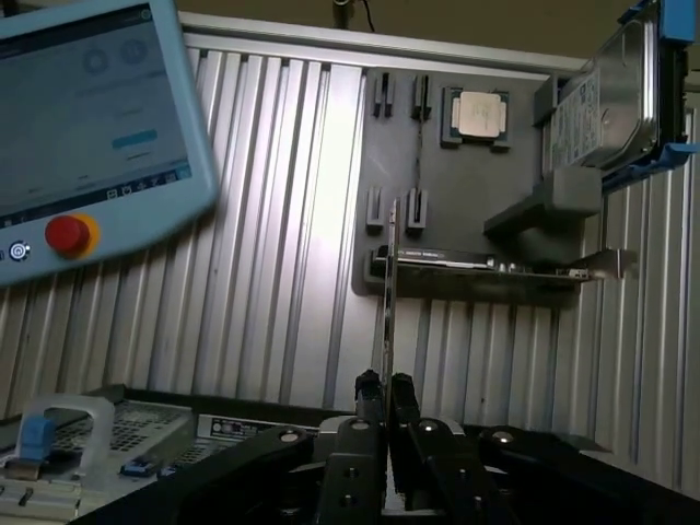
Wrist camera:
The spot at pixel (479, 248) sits 0.389 m from the camera.
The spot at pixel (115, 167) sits 0.366 m from the camera.
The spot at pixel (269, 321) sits 0.387 m from the camera.
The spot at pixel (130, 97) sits 0.369 m from the camera.
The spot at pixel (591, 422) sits 0.383 m from the camera.
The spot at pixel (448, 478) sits 0.084 m from the camera.
